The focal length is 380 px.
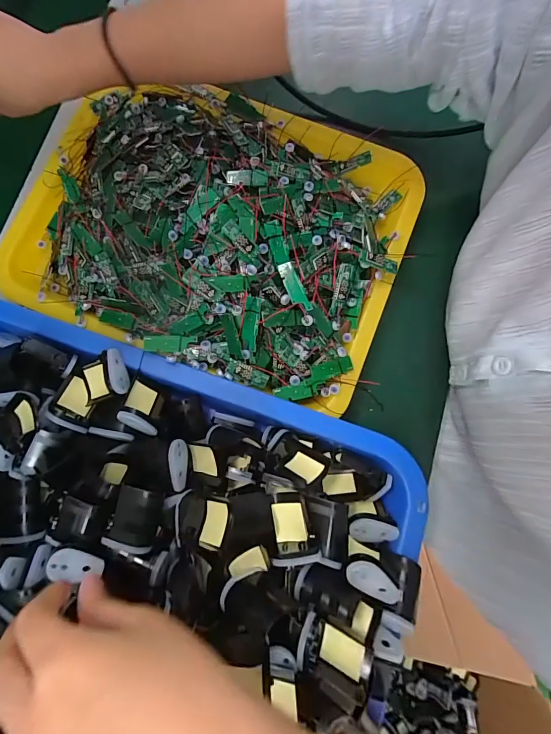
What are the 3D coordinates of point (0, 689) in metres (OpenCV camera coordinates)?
(-0.119, 0.134, 0.172)

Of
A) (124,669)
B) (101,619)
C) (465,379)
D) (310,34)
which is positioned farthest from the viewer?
(465,379)

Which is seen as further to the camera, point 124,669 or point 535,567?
point 535,567

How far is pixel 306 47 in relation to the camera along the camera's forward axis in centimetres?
22.6

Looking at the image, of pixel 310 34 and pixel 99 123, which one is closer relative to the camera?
pixel 310 34

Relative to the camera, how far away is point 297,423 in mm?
310

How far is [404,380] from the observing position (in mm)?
357

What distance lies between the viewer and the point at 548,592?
0.278 metres

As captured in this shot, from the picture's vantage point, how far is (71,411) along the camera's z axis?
11.60 inches

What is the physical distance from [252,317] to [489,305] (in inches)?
6.44

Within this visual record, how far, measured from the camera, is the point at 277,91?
33.3cm

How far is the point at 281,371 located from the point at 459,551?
19.6 cm

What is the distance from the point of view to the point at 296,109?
1.165 feet

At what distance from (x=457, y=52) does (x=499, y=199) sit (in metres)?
0.095

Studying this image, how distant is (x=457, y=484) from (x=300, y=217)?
0.878 feet

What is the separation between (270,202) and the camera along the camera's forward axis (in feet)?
0.943

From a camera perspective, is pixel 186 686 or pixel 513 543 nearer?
pixel 186 686

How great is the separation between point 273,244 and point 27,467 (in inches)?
9.95

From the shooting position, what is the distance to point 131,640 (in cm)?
17.8

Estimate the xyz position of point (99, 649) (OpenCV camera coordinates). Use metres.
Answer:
(-0.076, 0.114, 0.171)

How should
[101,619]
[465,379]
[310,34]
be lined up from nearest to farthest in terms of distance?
1. [101,619]
2. [310,34]
3. [465,379]

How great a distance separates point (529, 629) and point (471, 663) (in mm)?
514

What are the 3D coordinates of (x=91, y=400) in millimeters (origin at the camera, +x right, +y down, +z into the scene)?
(-151, 24, 295)
